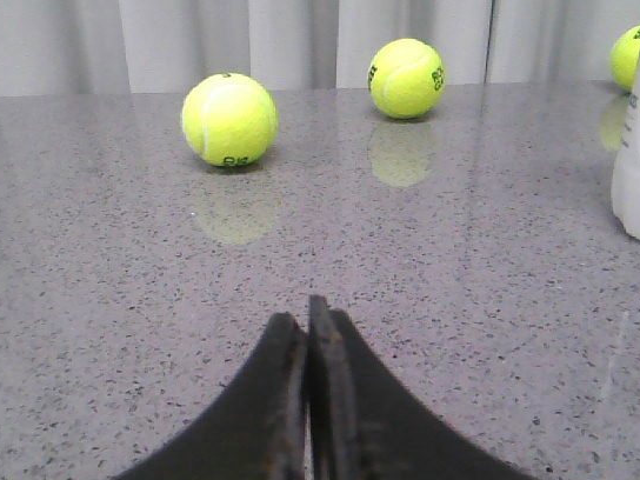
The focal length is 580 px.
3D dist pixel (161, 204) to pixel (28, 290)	108 millimetres
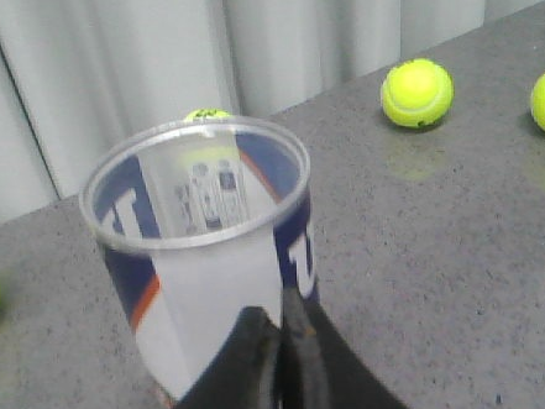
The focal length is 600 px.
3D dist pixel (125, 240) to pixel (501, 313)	298 millimetres
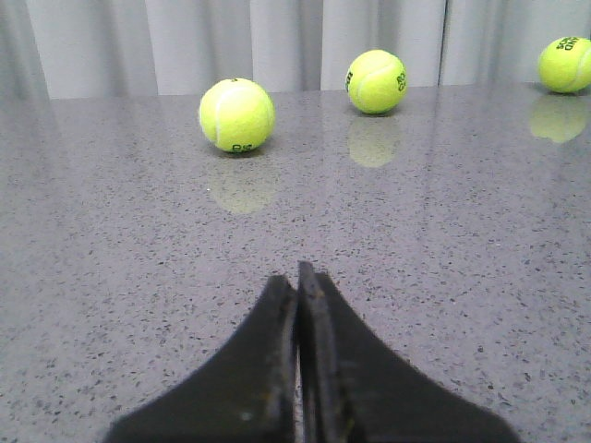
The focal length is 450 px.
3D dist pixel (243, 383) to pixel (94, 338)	172 millimetres
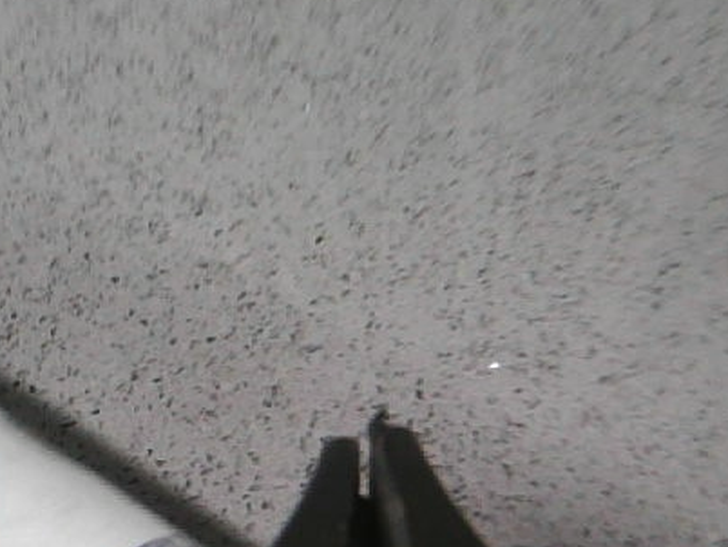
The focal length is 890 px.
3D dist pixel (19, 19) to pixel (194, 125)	91 millimetres
